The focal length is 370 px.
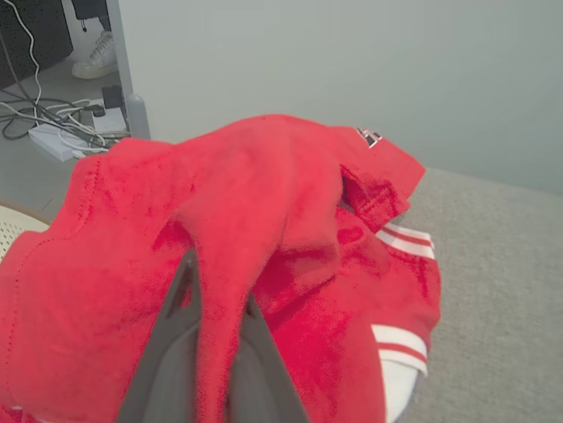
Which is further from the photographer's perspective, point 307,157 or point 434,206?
point 434,206

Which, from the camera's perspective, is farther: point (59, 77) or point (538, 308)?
point (59, 77)

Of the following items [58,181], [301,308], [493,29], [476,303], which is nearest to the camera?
[301,308]

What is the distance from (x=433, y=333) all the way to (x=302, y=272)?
0.115m

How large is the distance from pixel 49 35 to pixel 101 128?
728mm

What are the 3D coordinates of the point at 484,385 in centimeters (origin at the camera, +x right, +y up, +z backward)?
(10.0, -8.7, -19.5)

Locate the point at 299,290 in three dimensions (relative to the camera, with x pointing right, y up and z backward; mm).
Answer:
(7, -29, -139)

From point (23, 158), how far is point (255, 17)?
826 mm

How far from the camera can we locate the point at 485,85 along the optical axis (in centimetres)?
57.0

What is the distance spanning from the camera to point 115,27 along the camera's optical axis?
0.657m

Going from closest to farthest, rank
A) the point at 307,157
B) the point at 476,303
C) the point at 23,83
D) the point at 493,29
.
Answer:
the point at 307,157 < the point at 476,303 < the point at 493,29 < the point at 23,83

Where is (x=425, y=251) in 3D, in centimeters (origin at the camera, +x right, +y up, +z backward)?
(8.3, -2.4, -23.1)

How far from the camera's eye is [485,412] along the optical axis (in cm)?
18.4

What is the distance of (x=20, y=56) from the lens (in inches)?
52.14

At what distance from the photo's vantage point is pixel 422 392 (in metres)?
0.188

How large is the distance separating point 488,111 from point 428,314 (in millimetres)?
494

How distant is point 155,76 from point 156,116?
88 mm

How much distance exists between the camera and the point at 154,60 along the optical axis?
68.4cm

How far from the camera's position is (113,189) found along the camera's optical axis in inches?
7.26

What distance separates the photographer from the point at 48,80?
1392 mm

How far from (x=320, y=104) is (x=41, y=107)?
1049 mm

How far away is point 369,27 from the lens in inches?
22.25

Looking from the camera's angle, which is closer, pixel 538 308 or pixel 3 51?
pixel 538 308
